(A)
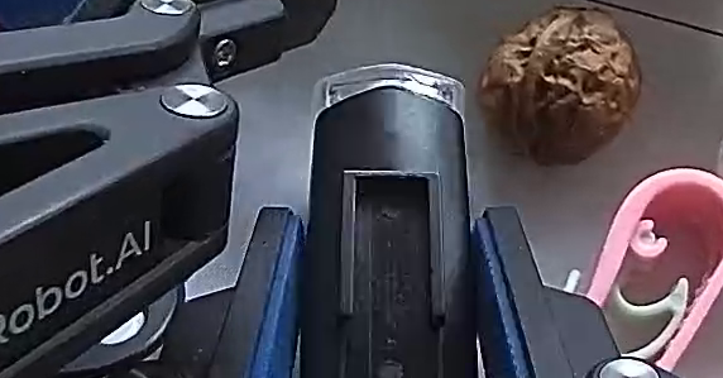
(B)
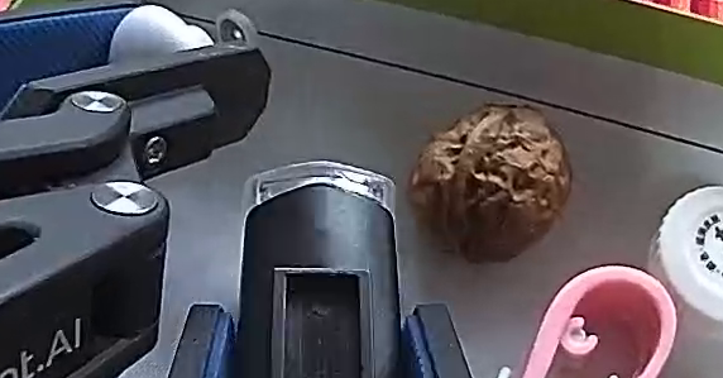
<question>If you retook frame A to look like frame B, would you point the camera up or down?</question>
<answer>up</answer>
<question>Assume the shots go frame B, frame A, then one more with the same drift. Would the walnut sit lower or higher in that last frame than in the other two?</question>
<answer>higher</answer>
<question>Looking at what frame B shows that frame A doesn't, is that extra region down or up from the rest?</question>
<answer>up</answer>
